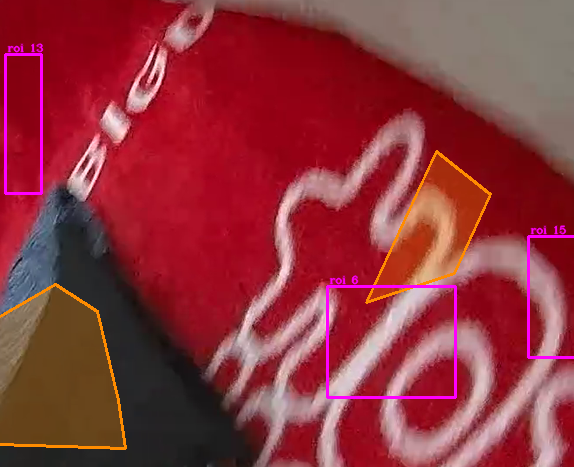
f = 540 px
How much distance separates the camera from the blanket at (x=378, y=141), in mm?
170
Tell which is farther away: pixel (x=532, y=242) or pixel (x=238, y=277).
pixel (x=238, y=277)
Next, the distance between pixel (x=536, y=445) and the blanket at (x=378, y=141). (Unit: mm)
102
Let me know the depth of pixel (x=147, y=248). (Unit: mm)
214
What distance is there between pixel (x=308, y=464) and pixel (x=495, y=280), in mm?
80
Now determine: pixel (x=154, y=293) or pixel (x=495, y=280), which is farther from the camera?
pixel (x=154, y=293)
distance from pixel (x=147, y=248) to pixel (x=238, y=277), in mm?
48
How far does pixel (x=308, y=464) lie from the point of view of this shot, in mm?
156
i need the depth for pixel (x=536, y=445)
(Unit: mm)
124
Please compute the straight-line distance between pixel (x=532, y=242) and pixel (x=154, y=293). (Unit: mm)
140
